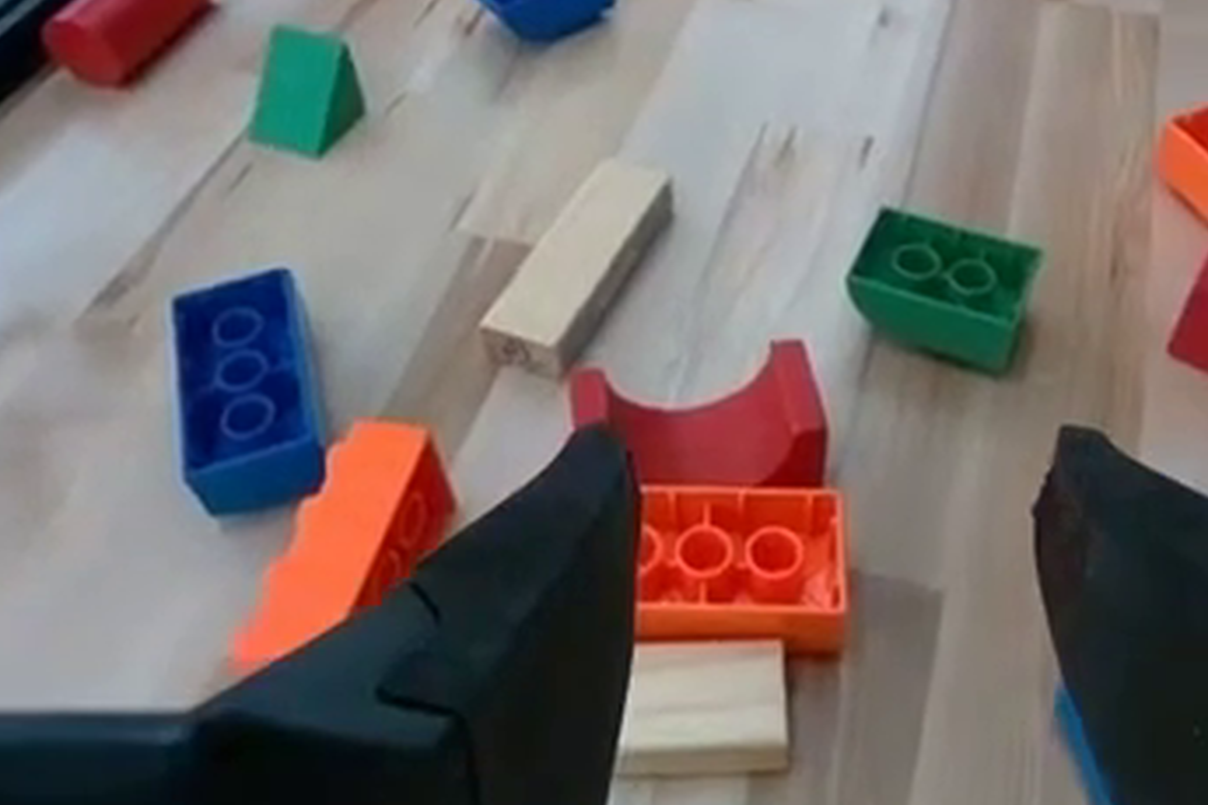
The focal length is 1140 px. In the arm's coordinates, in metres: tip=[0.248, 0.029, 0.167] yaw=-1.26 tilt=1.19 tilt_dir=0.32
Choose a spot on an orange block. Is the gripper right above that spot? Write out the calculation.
Orange block: at (737, 561)
Spot straight below the gripper: below the picture
Gap right in the picture ≈ -0.010 m
Gap up in the picture ≈ 0.086 m
Picture right, in the arm's axes = (cos(yaw), sin(yaw)) = (cos(-1.26), sin(-1.26)) = (0.306, -0.952)
Picture up, in the arm's axes = (-sin(yaw), cos(yaw)) = (0.952, 0.306)
Move = gap right × picture right + gap up × picture up = -0.010 × (0.306, -0.952) + 0.086 × (0.952, 0.306) = (0.079, 0.036) m
Target = tip + move = (0.248, 0.029) + (0.079, 0.036) = (0.327, 0.065) m
Distance to move = √(0.079² + 0.036²) = 0.087 m
Lined up (within 0.02 m)? 0.087 ≥ 0.02, so no
